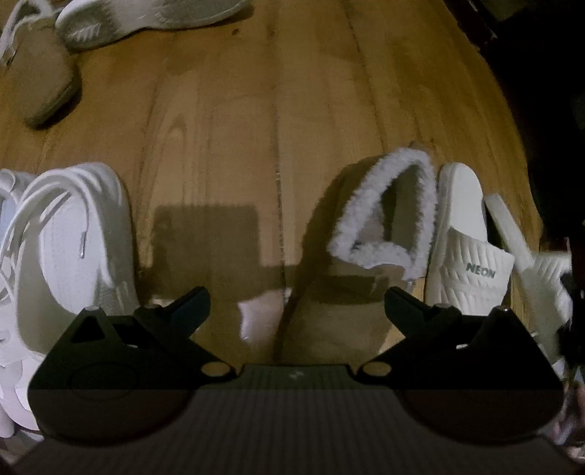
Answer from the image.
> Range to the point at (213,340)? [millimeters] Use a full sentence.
The distance from the camera to the point at (213,340) is 190 millimeters.
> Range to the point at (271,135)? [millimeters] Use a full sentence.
The distance from the camera to the point at (271,135) is 230 millimeters.
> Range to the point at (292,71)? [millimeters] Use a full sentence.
The distance from the camera to the point at (292,71) is 250 millimeters.
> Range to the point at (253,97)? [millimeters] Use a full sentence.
The distance from the camera to the point at (253,97) is 231 millimeters.
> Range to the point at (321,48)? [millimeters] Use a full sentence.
The distance from the camera to the point at (321,48) is 271 millimeters.
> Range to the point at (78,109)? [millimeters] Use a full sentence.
The distance from the camera to the point at (78,109) is 175 millimeters.
